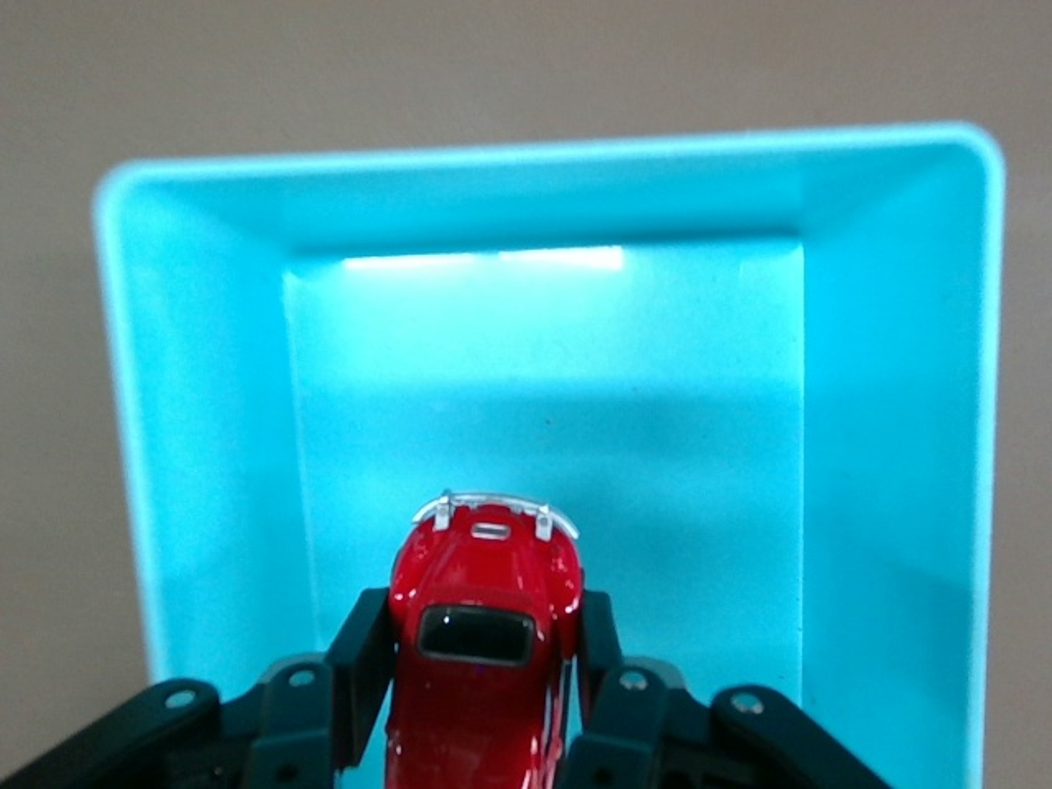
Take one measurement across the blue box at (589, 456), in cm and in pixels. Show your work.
True size ~ 24.0 cm
Endpoints: (125, 456), (992, 456)
Apparent size = 992 - 125 = 867 px
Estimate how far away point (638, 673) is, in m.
0.117
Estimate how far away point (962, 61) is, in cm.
25.7
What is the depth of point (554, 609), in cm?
14.0
